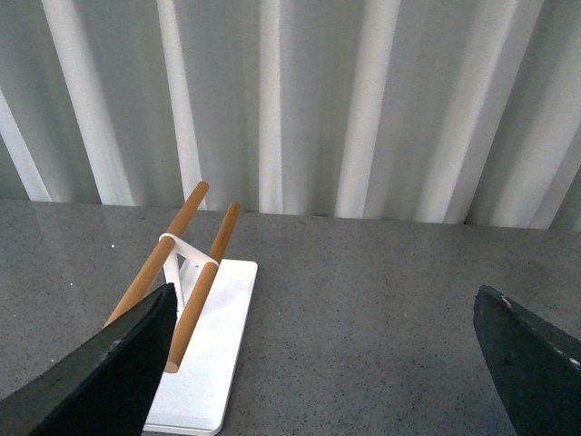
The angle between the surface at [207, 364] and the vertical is 88°.
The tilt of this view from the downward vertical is 60°.
